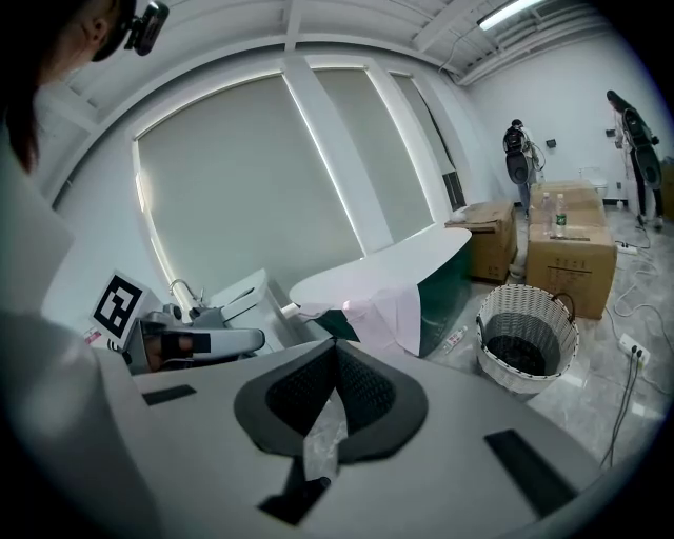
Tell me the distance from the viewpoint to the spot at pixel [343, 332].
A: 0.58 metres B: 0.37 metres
A
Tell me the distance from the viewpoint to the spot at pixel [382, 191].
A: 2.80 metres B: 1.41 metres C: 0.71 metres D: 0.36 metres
B
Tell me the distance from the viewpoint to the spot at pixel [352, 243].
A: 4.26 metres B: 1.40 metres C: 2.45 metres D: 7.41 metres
B
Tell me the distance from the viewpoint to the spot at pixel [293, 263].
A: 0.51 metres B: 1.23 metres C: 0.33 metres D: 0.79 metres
B
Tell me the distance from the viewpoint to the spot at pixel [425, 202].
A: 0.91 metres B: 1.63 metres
B
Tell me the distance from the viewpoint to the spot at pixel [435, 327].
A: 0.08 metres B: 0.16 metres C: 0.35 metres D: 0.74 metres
D
